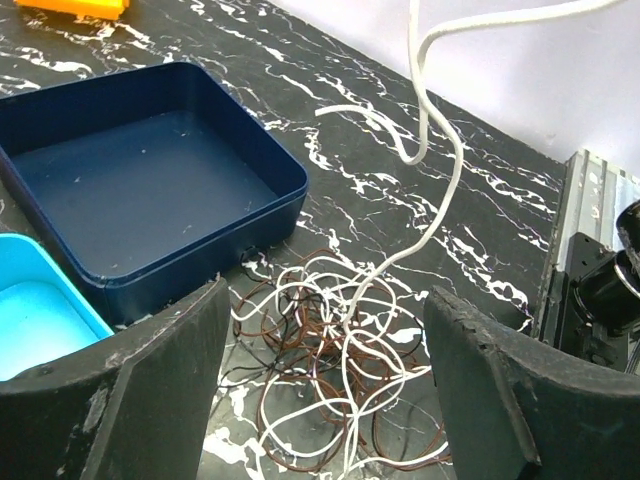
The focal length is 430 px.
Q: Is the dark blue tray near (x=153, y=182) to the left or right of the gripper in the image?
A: left
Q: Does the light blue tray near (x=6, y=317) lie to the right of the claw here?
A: No.
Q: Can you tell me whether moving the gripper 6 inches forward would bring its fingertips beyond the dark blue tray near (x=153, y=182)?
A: No.
